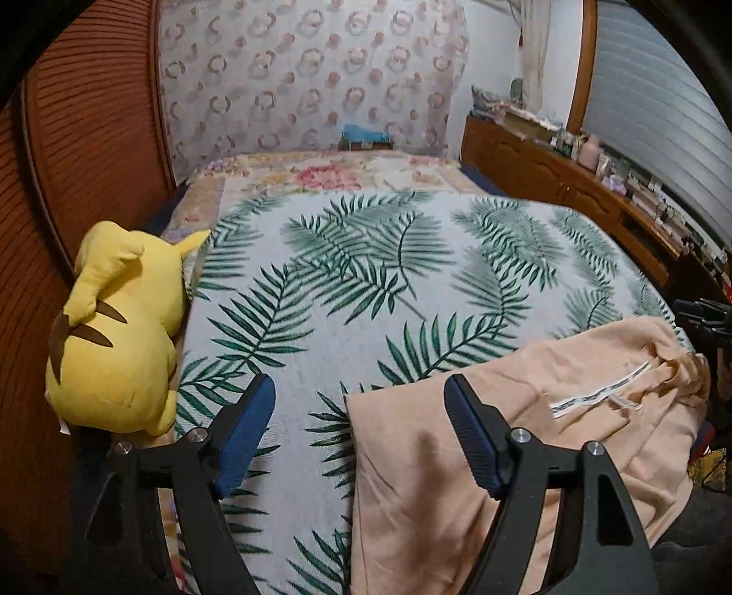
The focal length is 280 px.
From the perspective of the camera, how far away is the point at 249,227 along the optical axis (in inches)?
10.50

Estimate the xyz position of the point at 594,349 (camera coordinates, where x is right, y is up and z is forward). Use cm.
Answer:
(21.1, -3.6, 18.5)

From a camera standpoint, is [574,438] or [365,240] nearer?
[574,438]

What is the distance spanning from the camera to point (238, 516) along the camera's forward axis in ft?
0.33

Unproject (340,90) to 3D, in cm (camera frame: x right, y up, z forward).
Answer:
(-12.3, 148.5, 151.2)

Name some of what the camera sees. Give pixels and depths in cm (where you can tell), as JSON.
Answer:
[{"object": "yellow plush toy", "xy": [114, 330]}, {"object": "wooden wardrobe doors", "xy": [87, 137]}, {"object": "leaf-print bedspread", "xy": [366, 284], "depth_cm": 22.0}, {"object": "peach garment", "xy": [522, 391], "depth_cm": 14.6}]

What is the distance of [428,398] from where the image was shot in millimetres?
139

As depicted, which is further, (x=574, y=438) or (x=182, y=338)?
(x=182, y=338)

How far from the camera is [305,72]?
4.445ft

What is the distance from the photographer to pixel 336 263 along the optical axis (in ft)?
0.77

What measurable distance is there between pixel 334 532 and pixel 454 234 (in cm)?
28.5

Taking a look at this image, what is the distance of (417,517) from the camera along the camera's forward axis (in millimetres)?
100

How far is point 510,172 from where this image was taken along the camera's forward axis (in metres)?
1.56

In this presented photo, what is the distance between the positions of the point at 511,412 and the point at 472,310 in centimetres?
9.4

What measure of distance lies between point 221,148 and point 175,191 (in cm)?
95.7

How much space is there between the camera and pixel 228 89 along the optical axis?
50.83 inches

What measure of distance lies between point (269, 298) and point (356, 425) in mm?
117

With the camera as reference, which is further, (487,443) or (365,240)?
(365,240)
